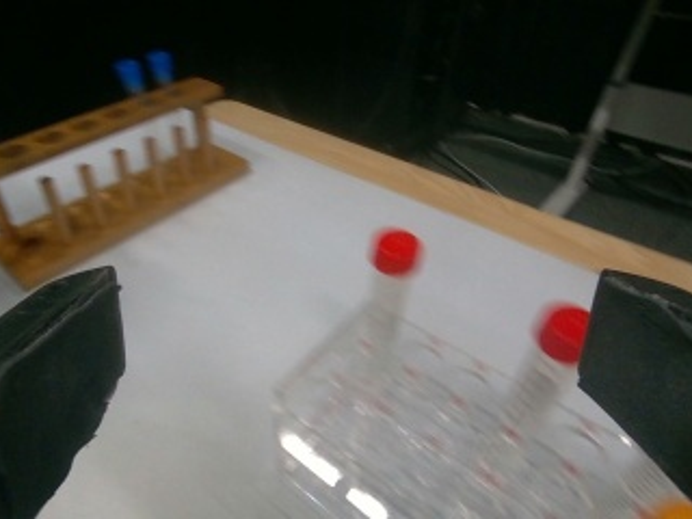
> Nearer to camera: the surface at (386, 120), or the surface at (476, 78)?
surface at (386, 120)
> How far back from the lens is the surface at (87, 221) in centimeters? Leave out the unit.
38.0
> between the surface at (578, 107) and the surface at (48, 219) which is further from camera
surface at (578, 107)
